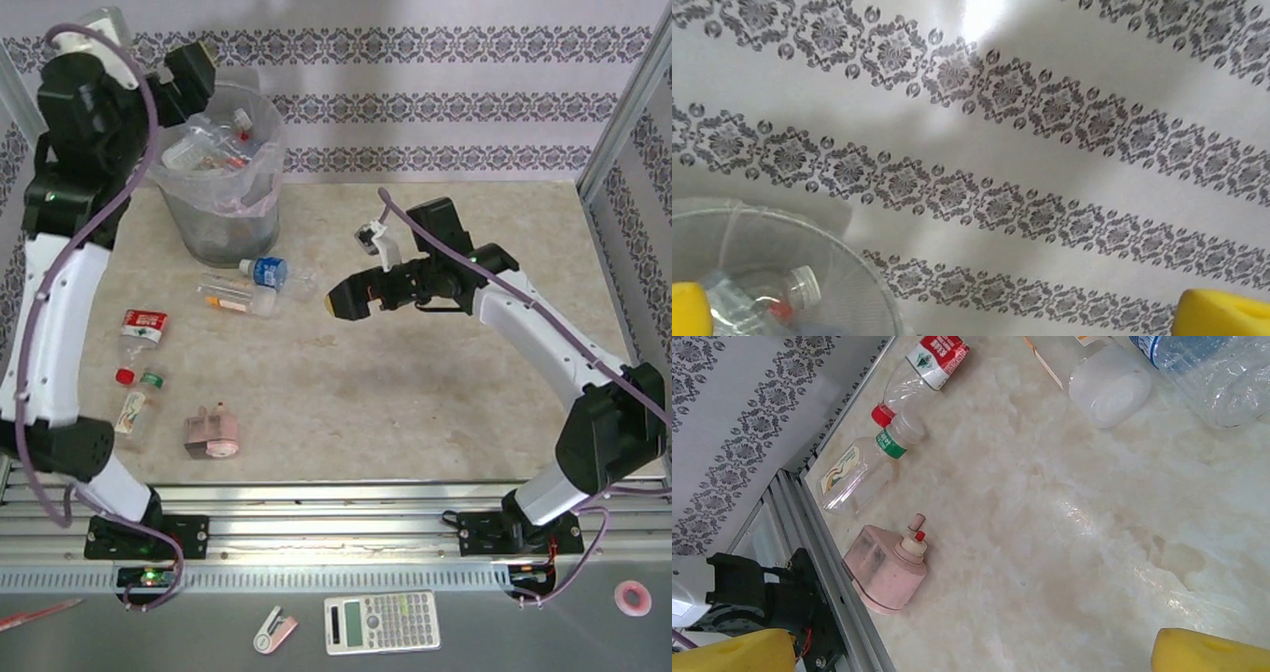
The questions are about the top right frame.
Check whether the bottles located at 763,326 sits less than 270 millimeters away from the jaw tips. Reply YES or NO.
NO
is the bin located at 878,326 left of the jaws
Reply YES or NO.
YES
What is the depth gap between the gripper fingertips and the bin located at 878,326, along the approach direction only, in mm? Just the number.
243
